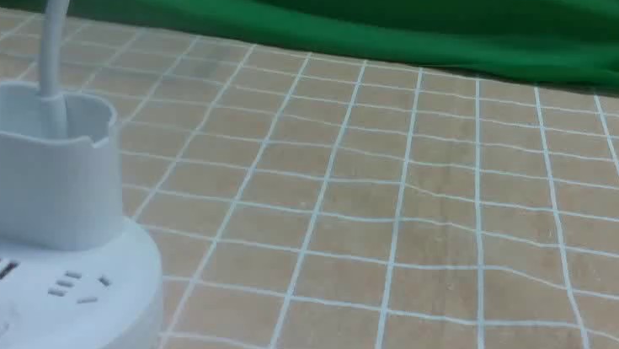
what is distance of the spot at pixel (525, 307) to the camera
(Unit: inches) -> From where the picture was taken, the spot at pixel (525, 307) is about 15.3 inches away.
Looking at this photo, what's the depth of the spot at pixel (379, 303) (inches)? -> The camera depth at the spot at pixel (379, 303) is 15.2 inches.
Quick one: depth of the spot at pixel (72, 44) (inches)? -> Seen from the camera, the spot at pixel (72, 44) lies at a depth of 26.0 inches.
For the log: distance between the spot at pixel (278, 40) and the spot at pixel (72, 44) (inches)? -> The real-world distance between the spot at pixel (278, 40) and the spot at pixel (72, 44) is approximately 6.7 inches.
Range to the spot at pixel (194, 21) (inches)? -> The depth of the spot at pixel (194, 21) is 27.1 inches.
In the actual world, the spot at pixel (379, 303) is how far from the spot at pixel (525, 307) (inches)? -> The spot at pixel (379, 303) and the spot at pixel (525, 307) are 3.0 inches apart.
